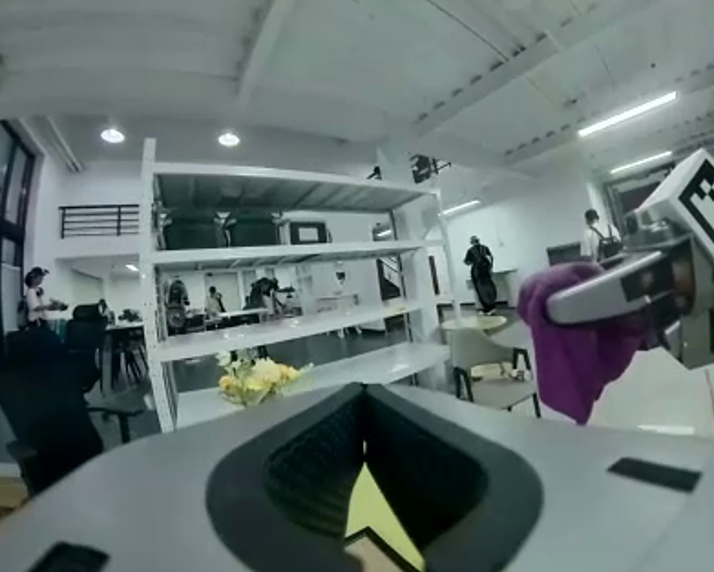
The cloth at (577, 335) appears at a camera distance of 0.18m.
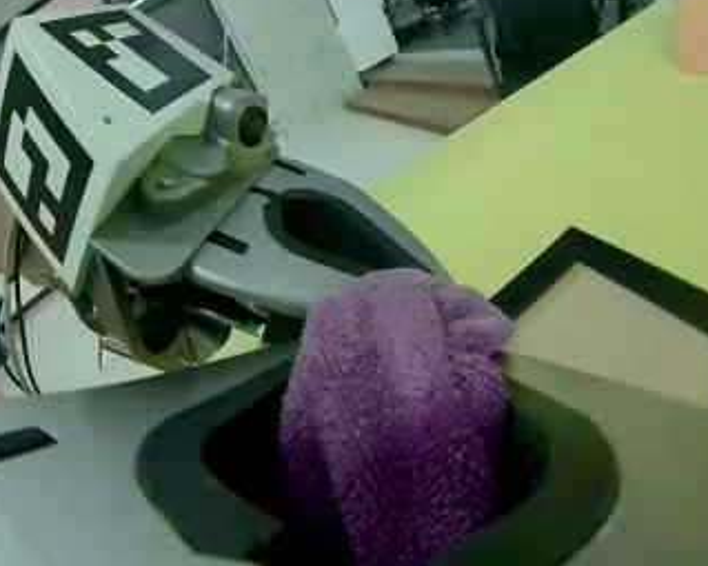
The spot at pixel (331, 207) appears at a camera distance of 0.15m.
